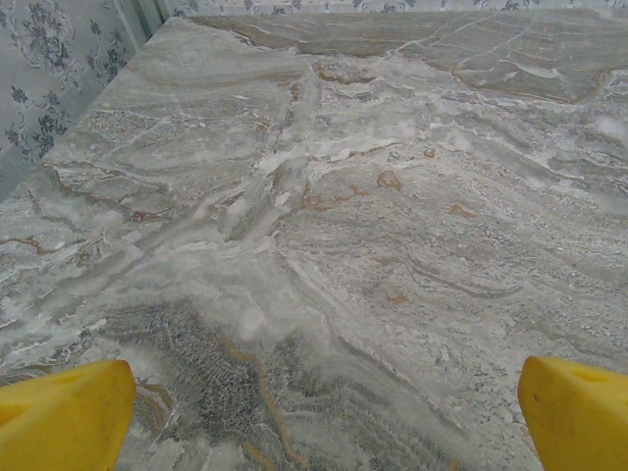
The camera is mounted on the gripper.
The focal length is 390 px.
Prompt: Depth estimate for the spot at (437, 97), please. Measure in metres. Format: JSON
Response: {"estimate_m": 0.264}

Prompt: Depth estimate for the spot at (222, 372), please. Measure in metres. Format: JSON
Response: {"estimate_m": 0.159}

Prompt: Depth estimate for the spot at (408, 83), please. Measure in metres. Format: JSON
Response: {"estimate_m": 0.277}

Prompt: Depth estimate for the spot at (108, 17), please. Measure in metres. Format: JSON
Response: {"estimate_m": 0.382}

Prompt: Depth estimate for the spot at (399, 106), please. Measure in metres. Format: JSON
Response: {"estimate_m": 0.262}

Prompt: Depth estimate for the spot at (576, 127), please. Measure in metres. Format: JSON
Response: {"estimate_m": 0.233}

